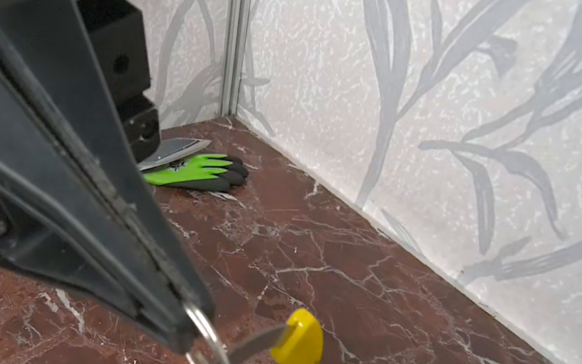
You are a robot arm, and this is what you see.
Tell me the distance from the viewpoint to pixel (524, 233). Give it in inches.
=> 23.8 inches
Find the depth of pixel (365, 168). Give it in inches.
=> 30.4 inches
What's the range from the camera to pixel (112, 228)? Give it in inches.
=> 3.1 inches
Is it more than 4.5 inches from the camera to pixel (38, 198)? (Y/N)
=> N
